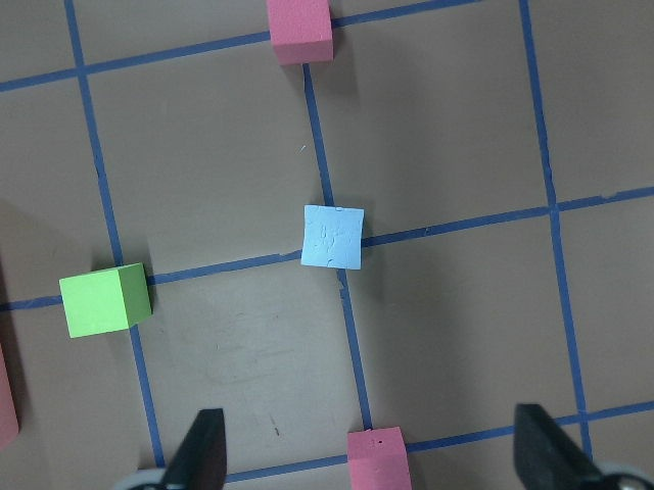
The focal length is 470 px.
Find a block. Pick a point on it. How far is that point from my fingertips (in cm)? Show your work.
Where the fingertips would meet: at (366, 416), depth ≈ 16.0 cm
Block: at (107, 300), depth ≈ 47.1 cm
Ahead = object depth − fingertip depth = 47.1 − 16.0 = 31.1 cm
Right of the fingertips ≈ -23.3 cm
Down from the fingertips ≈ -0.4 cm
Straight-line distance = √(ahead² + right² + down²) = √(31.1² + (-23.3)² + (-0.4)²) = 38.9 cm
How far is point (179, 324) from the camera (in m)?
0.533
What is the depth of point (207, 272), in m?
0.529
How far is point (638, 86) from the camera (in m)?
0.510
